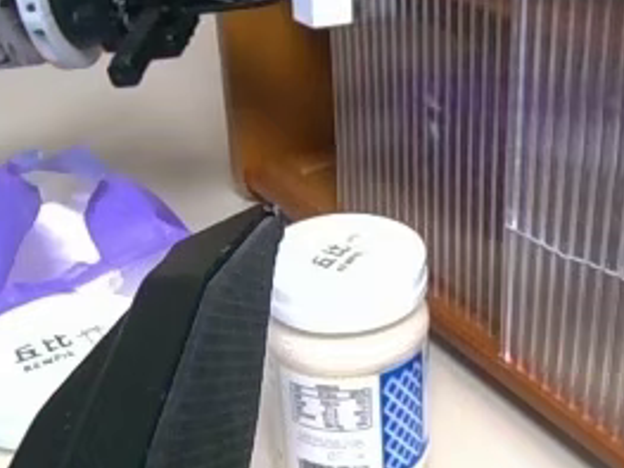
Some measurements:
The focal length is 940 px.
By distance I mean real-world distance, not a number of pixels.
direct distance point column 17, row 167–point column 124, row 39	6.9 centimeters
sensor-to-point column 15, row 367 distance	25.1 centimeters
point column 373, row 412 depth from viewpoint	28.6 centimeters
